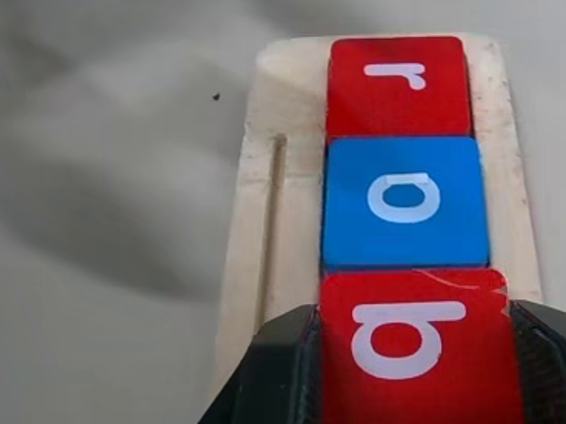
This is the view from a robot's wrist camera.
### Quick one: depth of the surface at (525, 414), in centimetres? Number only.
8.2

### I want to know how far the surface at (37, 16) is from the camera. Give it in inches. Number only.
7.3

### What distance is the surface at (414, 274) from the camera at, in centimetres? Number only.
9.8

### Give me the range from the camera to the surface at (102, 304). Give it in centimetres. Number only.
12.6

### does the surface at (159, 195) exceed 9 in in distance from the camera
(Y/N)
N.

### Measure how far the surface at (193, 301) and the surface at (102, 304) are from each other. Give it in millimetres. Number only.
19

